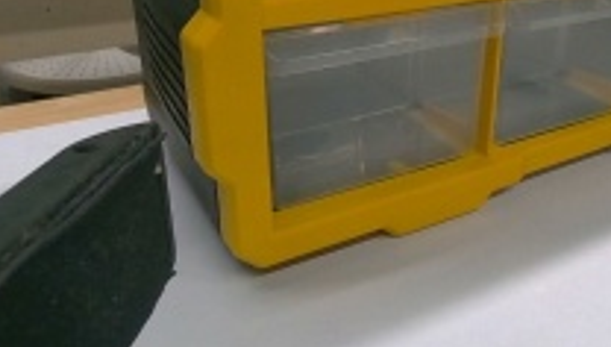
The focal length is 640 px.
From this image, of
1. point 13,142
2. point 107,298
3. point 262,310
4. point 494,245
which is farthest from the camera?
point 13,142

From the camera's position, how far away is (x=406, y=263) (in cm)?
28.9

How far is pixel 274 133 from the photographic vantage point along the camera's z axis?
0.879ft

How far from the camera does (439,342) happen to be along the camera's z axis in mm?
248

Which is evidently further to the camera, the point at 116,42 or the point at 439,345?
the point at 116,42

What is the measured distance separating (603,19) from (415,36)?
5.37 inches

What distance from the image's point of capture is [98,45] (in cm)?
144.7

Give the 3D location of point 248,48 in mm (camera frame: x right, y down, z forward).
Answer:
(-20, -45, 230)

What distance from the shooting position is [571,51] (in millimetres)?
325

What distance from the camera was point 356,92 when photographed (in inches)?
10.86

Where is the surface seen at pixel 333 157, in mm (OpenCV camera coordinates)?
(13, -7, 286)

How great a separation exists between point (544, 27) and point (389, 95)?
3.75 inches

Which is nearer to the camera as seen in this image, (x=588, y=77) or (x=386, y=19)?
(x=386, y=19)

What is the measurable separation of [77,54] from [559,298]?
1.35m

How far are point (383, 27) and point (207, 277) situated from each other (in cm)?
13.0

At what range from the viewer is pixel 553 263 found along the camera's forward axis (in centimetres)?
28.3

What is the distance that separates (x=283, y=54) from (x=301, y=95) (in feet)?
0.10

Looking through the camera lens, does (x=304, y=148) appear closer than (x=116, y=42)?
Yes

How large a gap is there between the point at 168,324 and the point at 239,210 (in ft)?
0.17

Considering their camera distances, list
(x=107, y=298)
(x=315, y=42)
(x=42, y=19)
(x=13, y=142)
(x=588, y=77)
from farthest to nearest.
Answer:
(x=42, y=19) > (x=13, y=142) > (x=588, y=77) > (x=315, y=42) > (x=107, y=298)

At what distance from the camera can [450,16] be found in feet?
0.87

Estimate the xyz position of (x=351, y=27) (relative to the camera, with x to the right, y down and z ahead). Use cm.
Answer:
(1.8, -5.8, 24.9)

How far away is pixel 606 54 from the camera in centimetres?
33.8
